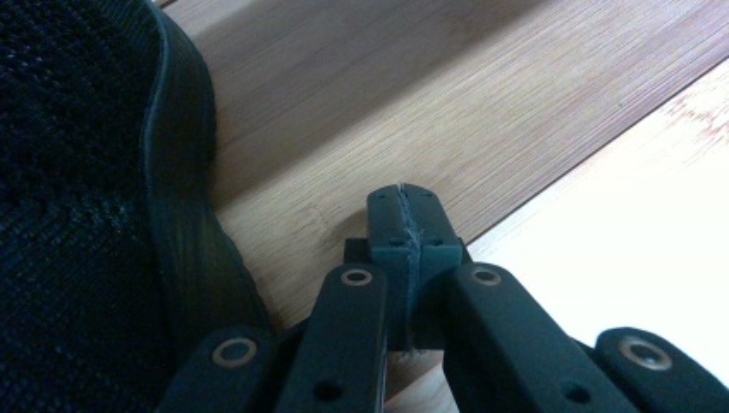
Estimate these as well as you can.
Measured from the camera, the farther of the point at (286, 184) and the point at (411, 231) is the point at (286, 184).
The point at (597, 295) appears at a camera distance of ten centimetres.
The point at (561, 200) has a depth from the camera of eleven centimetres.
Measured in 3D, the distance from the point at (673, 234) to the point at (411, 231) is eight centimetres.
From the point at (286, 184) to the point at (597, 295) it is ten centimetres.
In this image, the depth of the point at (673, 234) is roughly ten centimetres.
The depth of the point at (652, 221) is eleven centimetres.
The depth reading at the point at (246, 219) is thirteen centimetres.
